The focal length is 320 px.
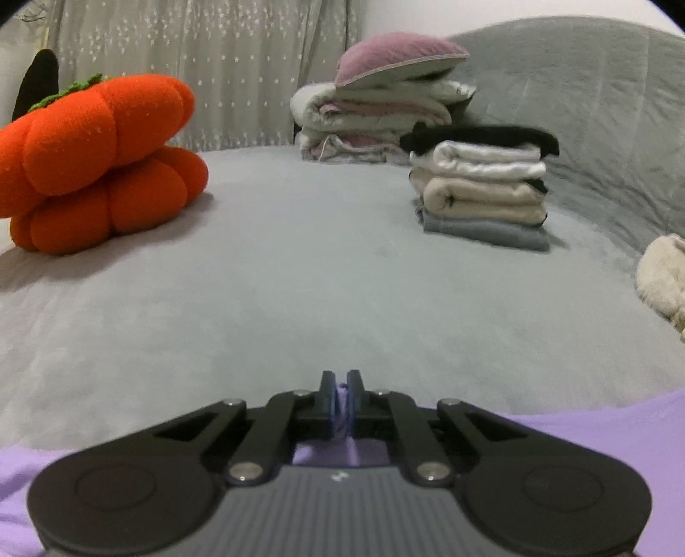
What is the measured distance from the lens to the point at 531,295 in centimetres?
27.7

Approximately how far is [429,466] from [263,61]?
2.36 metres

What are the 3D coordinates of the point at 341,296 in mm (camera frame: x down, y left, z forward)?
(-4, -1, 254)

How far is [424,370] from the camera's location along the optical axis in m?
0.19

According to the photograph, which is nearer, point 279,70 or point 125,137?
point 125,137

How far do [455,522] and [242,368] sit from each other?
15.5cm

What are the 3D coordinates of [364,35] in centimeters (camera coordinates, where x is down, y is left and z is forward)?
(-192.9, -17.8, 172.1)

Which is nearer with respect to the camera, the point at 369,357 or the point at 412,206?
the point at 369,357

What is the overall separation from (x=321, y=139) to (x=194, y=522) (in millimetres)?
964

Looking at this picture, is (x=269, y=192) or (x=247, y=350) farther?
(x=269, y=192)

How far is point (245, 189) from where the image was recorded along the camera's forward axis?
0.54 meters

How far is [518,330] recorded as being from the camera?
22.6cm

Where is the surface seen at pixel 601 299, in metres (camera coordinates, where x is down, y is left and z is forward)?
(-0.004, -0.304, 0.281)

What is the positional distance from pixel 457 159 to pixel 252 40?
2077mm

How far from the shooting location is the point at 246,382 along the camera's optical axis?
0.17 metres

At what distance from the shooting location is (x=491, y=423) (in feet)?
0.26

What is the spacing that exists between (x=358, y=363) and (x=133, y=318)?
17.0 centimetres

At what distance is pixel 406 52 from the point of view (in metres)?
0.66

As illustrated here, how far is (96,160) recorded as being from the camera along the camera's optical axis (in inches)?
9.68

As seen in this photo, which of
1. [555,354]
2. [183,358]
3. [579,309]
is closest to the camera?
[183,358]

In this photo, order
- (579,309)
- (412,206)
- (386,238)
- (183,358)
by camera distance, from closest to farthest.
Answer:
1. (183,358)
2. (579,309)
3. (386,238)
4. (412,206)

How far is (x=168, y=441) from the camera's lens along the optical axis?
65 millimetres

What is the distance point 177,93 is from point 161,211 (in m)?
0.16
